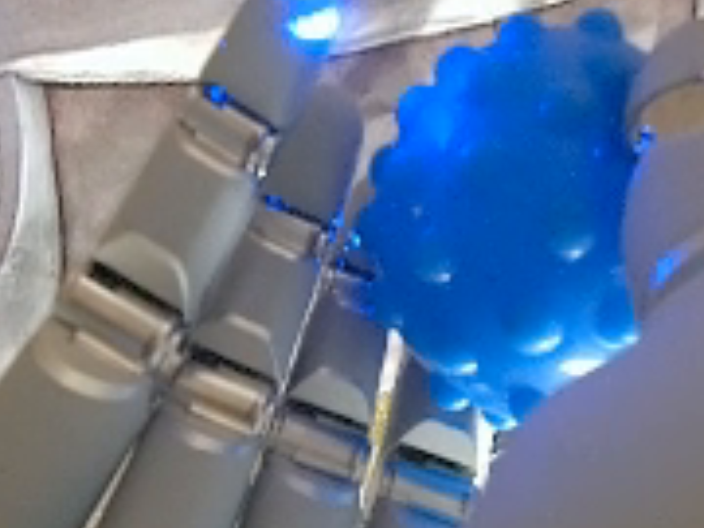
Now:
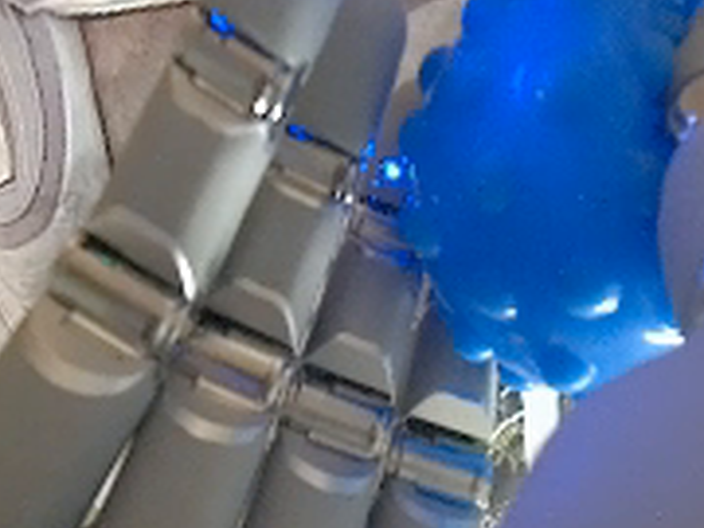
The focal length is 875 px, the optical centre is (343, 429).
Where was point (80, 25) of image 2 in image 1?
[45, 91]
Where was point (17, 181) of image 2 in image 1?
out of view
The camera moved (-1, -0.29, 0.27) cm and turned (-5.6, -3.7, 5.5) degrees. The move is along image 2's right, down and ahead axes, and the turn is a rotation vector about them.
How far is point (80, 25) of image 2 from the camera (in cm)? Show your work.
Match in image 1: (45, 91)
Lens distortion: small, but non-square pixels can throw off triangulation
Depth by eye ≈ 50.8 cm
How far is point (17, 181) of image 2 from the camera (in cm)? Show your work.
Match in image 1: out of view, so can't triangulate
Depth by eye ≈ 52.3 cm
